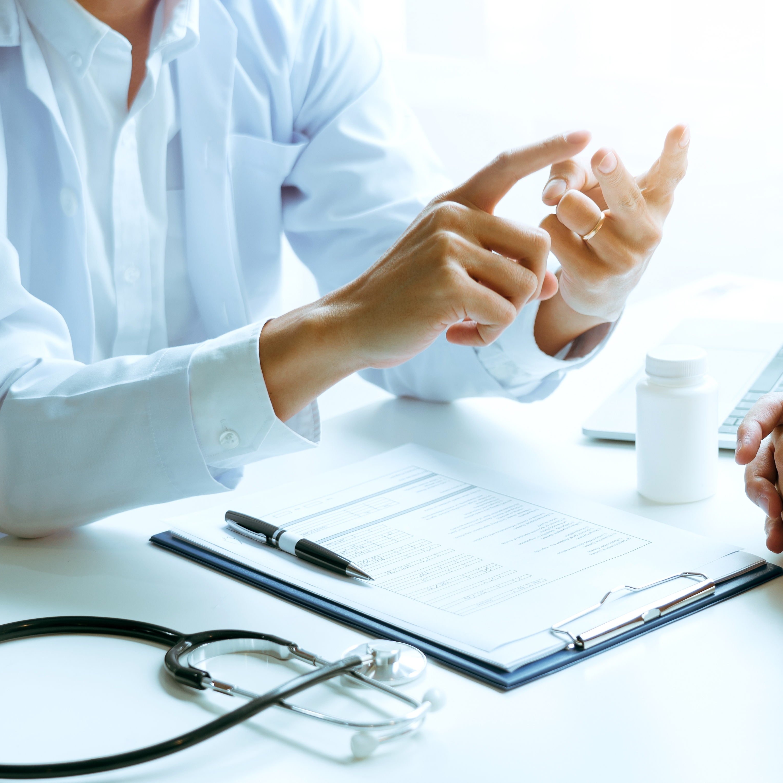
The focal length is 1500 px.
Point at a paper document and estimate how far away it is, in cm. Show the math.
Location: (463, 549)
Edge pixels: (171, 522), (759, 562)
Span in the image = √((759 − 171)² + (562 − 522)²) = 589 px
Real span ≈ 31.2 cm
Depth = focal length × real span / span in the image = 1500 × 31.2 / 589 = 79.5 cm
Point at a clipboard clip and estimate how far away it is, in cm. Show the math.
Location: (636, 613)
Edge pixels: (550, 632), (713, 580)
Span in the image = √((713 − 550)² + (632 − 580)²) = 171 px
Real span ≈ 8.2 cm
Depth = focal length × real span / span in the image = 1500 × 8.2 / 171 = 71.9 cm
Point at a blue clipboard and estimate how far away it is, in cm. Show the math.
Location: (445, 652)
Edge pixels: (149, 540), (777, 575)
Span in the image = √((777 − 149)² + (575 − 540)²) = 629 px
Real span ≈ 30.6 cm
Depth = focal length × real span / span in the image = 1500 × 30.6 / 629 = 73.0 cm
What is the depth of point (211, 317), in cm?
111.8
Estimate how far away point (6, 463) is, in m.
0.84
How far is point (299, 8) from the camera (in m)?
1.14
